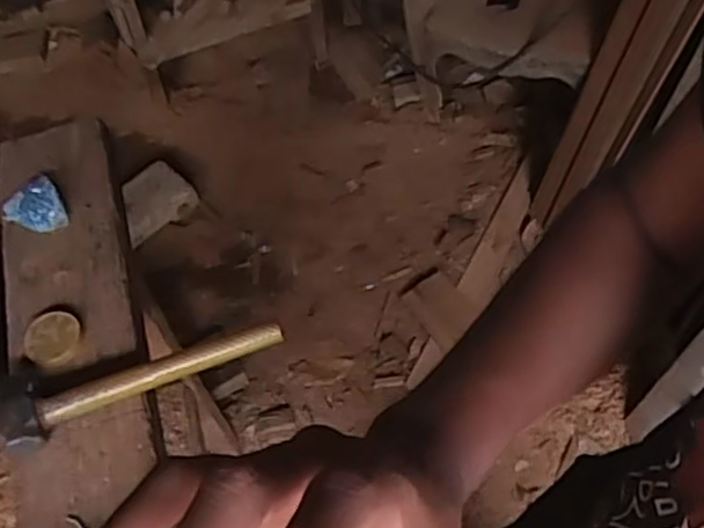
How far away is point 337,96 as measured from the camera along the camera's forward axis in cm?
194.2

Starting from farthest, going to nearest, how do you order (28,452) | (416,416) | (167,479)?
(28,452)
(416,416)
(167,479)

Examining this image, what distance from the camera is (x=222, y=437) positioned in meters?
1.288

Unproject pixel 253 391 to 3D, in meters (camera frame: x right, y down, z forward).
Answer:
(-0.203, 0.263, 1.513)

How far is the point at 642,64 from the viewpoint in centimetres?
142.2

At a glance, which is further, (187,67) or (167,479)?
(187,67)

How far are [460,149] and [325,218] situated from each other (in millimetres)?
386

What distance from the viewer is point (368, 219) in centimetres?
177.0

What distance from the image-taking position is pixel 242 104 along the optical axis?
1.905 metres

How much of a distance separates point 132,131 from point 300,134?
1.358 ft

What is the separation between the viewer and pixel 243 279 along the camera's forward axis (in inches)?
66.17

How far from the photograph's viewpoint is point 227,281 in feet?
5.473

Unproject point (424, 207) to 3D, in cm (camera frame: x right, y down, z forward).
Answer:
(17.6, -13.6, 176.6)

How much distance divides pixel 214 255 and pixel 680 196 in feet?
4.638

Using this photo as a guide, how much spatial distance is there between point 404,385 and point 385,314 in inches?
6.36

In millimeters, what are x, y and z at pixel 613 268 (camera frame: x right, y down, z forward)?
(142, 2, 392)

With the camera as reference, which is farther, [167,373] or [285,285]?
[285,285]

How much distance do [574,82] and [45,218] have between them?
1.123 metres

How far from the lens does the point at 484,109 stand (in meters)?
1.914

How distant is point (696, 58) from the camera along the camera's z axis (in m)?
1.347

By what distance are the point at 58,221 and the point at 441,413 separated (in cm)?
68.4

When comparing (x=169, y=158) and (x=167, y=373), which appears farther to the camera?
(x=169, y=158)

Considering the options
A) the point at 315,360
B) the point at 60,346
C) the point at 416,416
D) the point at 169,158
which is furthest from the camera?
the point at 169,158
